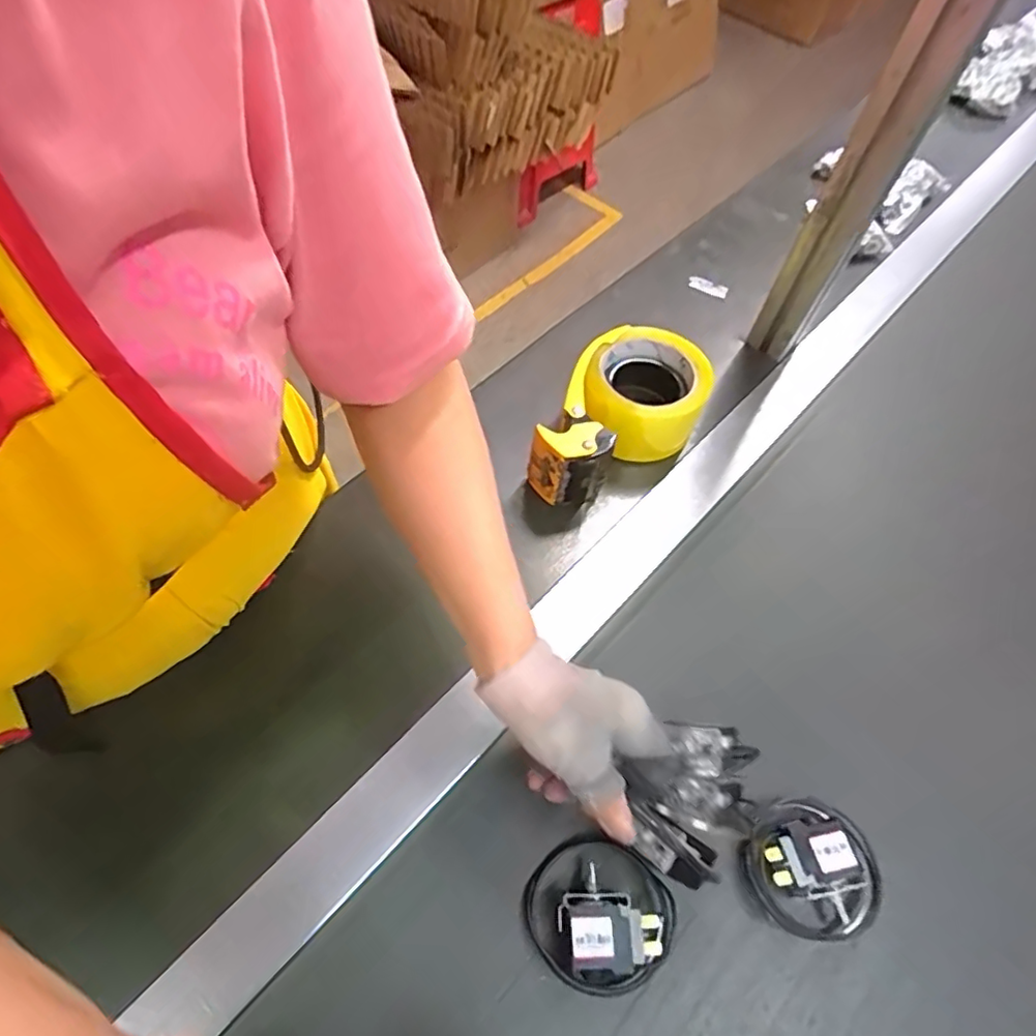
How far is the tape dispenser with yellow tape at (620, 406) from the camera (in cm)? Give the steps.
Edge pixels: (665, 329), (556, 506)
Physical size ≈ 17.4 cm
Size in pixels = √((665 − 556)² + (506 − 329)²) = 208 px
Focal length ≈ 600 px
Depth = focal length × physical size ÷ size in pixels = 600 × 17.4 ÷ 208 = 50.2 cm
